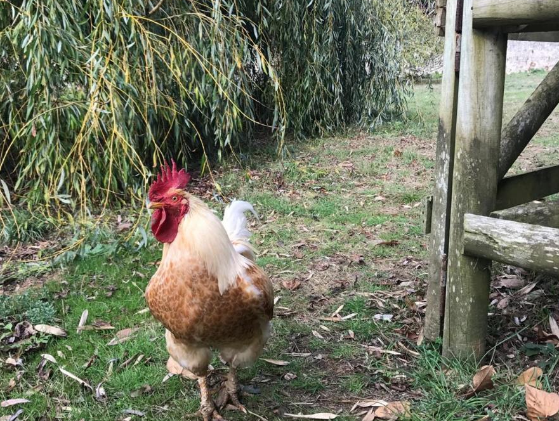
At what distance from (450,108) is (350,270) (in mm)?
1718

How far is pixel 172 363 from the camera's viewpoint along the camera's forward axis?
9.10ft

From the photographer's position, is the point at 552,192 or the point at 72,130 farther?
the point at 72,130

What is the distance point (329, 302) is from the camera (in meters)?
3.62

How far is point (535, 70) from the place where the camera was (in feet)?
61.9

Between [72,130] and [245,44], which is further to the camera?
[245,44]

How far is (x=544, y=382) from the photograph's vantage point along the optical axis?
2.56 m

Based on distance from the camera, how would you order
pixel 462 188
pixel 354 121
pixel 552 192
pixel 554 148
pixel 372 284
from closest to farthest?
pixel 462 188, pixel 552 192, pixel 372 284, pixel 554 148, pixel 354 121

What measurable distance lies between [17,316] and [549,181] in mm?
3241

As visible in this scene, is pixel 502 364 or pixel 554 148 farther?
pixel 554 148

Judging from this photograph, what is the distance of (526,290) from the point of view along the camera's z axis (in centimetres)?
335

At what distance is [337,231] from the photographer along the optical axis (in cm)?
477

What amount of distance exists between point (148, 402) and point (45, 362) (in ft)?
2.36

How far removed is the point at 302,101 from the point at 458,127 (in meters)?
5.14

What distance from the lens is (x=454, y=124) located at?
2652 millimetres

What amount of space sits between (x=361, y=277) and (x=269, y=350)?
3.41 ft

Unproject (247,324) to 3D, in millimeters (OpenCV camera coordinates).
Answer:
(-150, 530, 2519)

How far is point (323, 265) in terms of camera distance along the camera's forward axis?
163 inches

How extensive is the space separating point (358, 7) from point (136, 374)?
6413 mm

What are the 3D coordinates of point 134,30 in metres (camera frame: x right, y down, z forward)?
(-1.16, -1.44, 4.18)

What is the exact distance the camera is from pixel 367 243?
448cm

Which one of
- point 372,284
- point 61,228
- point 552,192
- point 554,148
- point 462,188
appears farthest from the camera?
point 554,148

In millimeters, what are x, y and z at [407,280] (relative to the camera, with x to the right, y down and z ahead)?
(878, 479, 3789)
